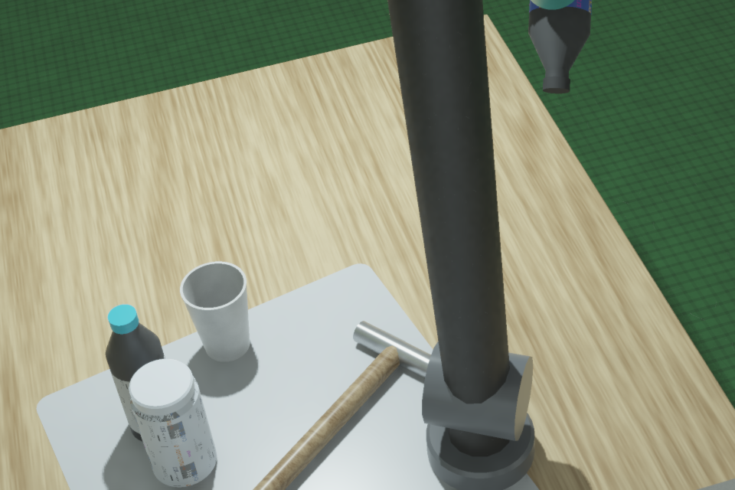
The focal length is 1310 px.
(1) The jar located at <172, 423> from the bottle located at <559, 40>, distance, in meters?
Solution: 0.58 m
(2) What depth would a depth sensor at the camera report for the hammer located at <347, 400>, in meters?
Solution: 1.44 m
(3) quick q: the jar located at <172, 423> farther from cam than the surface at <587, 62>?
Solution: no
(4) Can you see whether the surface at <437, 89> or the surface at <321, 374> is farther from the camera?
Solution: the surface at <321, 374>
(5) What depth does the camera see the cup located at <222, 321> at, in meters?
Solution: 1.47 m
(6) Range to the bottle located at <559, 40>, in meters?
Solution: 1.43 m
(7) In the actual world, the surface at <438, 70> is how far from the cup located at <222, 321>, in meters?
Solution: 0.62 m
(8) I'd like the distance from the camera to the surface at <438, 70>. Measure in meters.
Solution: 0.93 m
